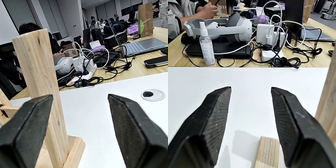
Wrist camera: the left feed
Q: Tell me the distance between the camera and the standing legs at pixel (42, 80). [cm]
A: around 12.4 cm
Q: whether the spot at (73, 85) is farther from the viewer than the spot at (41, 62)
Reply YES or NO.
A: YES
Q: Is the spot at (43, 40) or is the spot at (0, 95) the farther one from the camera?
A: the spot at (0, 95)
Q: How far is the spot at (82, 86) away from the standing legs at pixel (42, 80), in cm?
A: around 39.2 cm
Q: Let me check the distance from the spot at (89, 139) to the spot at (41, 62). [cm]
A: around 20.9 cm
Q: The spot at (82, 86) — depth, in cm?
A: around 51.3 cm
